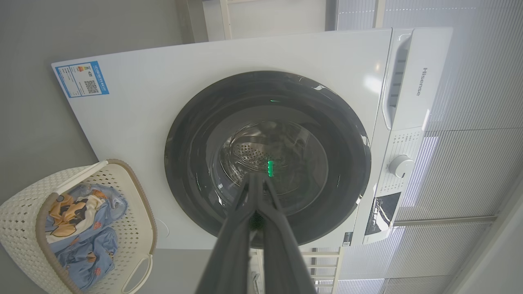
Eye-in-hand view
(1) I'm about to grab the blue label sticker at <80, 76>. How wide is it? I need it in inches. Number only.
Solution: 2.6
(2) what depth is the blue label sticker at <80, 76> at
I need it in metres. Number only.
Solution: 0.412
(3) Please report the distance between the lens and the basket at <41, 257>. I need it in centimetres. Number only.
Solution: 29.2
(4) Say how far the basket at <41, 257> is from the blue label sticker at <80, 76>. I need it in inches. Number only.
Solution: 13.9
